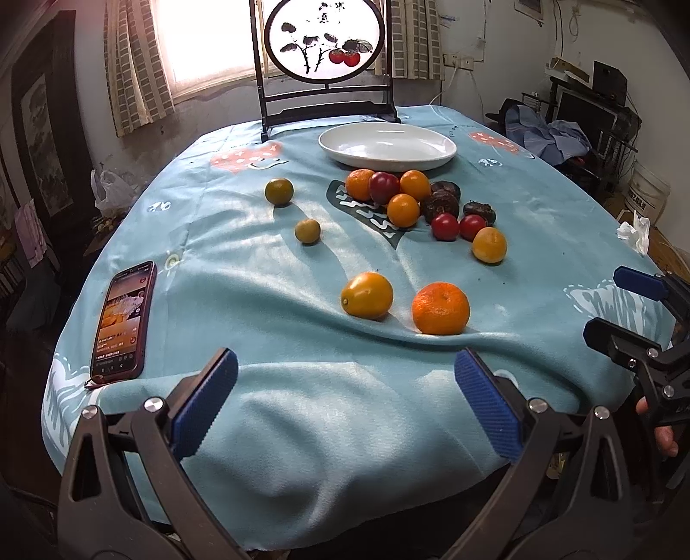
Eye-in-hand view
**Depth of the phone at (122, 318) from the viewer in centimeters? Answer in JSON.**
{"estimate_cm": 20.8}

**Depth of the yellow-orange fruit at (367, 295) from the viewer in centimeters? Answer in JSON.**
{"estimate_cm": 19.4}

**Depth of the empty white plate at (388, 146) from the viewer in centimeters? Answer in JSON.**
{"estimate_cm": 48.6}

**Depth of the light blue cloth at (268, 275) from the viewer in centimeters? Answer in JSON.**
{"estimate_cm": 25.2}

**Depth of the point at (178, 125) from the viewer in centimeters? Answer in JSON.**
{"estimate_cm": 99.6}

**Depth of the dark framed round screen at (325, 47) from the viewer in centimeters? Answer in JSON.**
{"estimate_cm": 48.6}

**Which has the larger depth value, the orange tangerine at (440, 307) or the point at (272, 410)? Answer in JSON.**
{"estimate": "orange tangerine at (440, 307)"}

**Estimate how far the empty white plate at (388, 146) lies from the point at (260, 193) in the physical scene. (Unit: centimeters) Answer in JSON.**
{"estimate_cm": 27.8}

